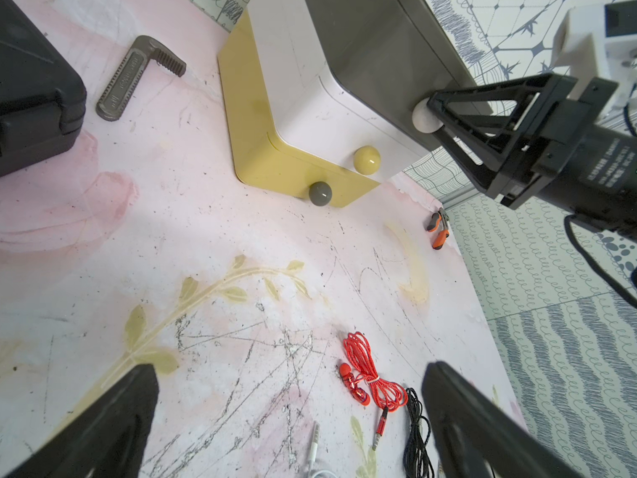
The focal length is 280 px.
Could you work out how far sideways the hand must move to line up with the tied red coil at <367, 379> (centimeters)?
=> 8.6 cm to the right, approximately.
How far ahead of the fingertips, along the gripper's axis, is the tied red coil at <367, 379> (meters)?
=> 0.143 m forward.
